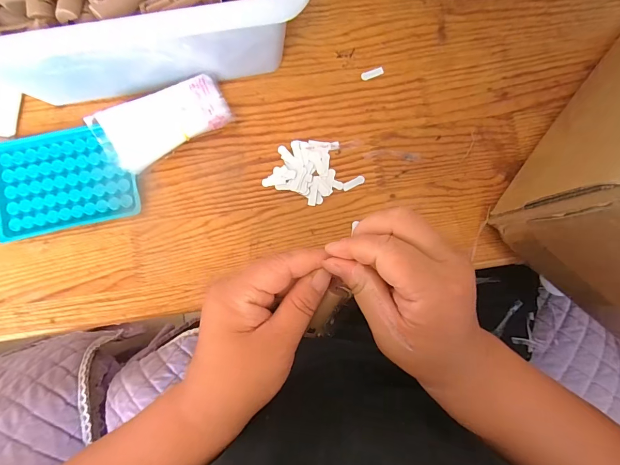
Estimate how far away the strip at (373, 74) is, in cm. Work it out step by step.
Endpoints: (360, 78), (383, 70)
True size ≈ 2.4 cm
Apparent size = √((383 − 360)² + (78 − 70)²) = 24 px
Focal length ≈ 340 px
Distance = focal length × true size ÷ apparent size = 340 × 2.4 ÷ 24 = 34.0 cm
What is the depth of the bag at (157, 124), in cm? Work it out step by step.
Endpoints: (104, 149), (217, 85)
True size ≈ 12.1 cm
Apparent size = √((217 − 104)² + (149 − 85)²) = 130 px
Distance = focal length × true size ÷ apparent size = 340 × 12.1 ÷ 130 = 31.6 cm
